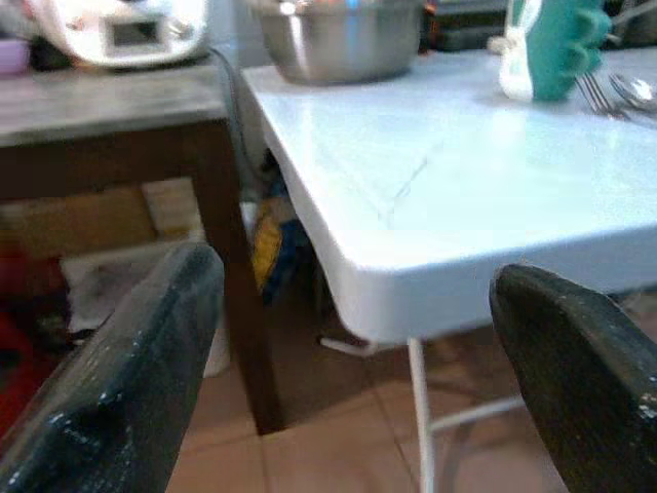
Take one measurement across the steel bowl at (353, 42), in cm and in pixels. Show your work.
Physical span ≈ 22.3 cm
Edges: (265, 42), (419, 42)
Apparent span = 419 - 265 = 154 px
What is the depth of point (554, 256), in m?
0.22
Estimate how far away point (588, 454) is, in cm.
6.7
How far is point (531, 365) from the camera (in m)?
0.08
